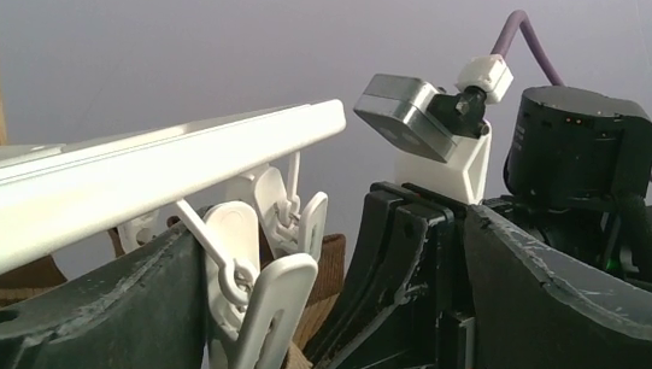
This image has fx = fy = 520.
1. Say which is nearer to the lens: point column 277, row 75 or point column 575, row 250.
point column 575, row 250
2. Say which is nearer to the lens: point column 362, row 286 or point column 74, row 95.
point column 362, row 286
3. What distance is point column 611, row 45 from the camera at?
around 53.1cm
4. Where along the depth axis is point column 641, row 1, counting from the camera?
around 51.1cm
